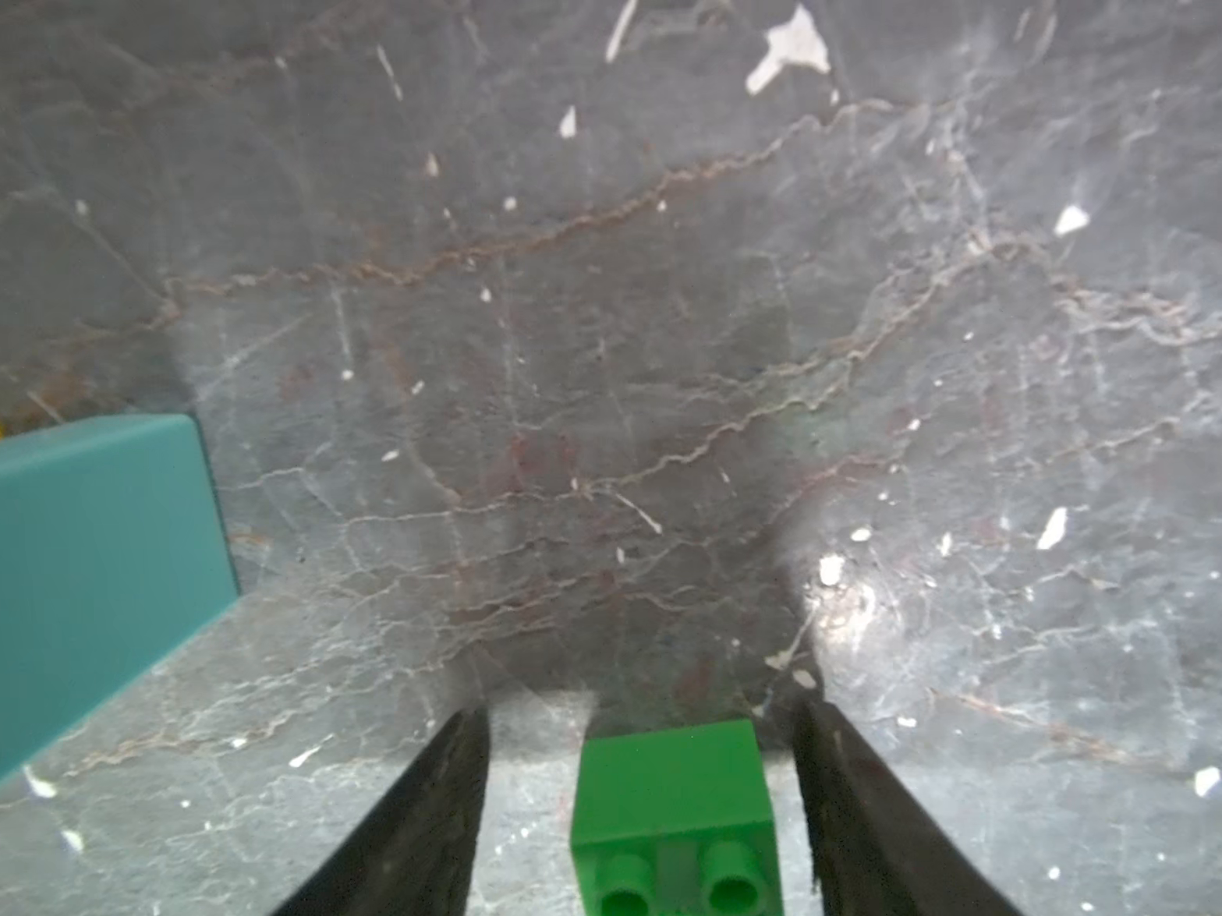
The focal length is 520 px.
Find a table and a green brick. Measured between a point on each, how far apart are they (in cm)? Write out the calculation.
Table: pixel (624, 363), depth ≈ 7.9 cm
Green brick: pixel (672, 799), depth ≈ 8.2 cm
Gap across the image ≈ 6.4 cm
Depth gap = 8.2 - 7.9 = 0.3 cm
Distance = sqrt(gap across the image^2 + depth gap^2) = sqrt(6.4^2 + 0.3^2) = 6.4 cm
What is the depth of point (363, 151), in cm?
7.2
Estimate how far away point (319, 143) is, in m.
0.072
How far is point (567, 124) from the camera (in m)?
0.071
